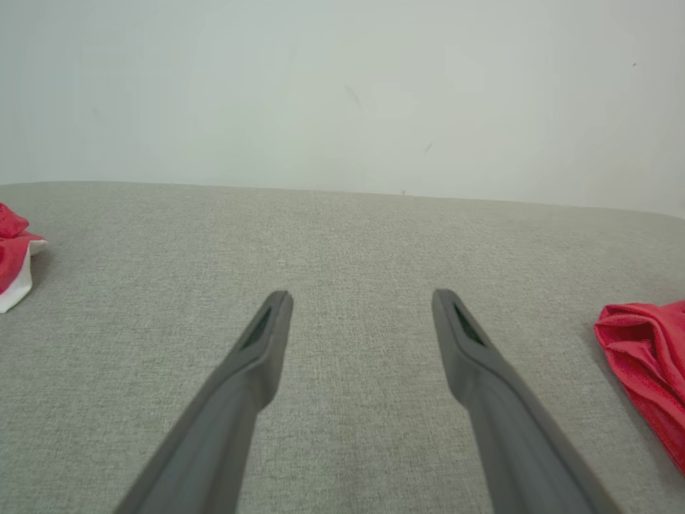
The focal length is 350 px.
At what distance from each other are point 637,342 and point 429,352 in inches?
5.11

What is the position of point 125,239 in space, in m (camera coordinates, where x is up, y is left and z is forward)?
(0.014, 0.175, 0.285)

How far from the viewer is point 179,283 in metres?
0.24

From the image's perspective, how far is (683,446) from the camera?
170 mm

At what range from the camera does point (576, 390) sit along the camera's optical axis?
20.0 cm

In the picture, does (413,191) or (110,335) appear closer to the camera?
(110,335)

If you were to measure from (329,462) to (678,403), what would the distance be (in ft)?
0.63

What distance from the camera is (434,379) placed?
0.20m

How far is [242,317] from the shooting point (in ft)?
0.72

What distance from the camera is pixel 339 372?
19.5 cm

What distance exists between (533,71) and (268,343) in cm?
72.4

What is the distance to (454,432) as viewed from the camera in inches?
6.86

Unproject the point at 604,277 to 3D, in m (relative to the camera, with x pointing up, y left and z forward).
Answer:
(-0.017, -0.220, 0.286)

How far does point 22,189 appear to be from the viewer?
0.37m

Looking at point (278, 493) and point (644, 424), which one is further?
point (644, 424)

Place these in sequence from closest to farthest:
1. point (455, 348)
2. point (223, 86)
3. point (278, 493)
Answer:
point (455, 348) < point (278, 493) < point (223, 86)

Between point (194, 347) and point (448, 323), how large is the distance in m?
0.16

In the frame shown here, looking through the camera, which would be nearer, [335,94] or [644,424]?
[644,424]

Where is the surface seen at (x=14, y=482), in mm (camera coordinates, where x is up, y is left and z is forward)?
(-93, 135, 142)

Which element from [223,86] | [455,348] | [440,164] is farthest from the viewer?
[440,164]

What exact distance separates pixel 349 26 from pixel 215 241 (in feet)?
1.43

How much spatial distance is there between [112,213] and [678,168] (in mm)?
1101

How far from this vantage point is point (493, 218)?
1.231ft
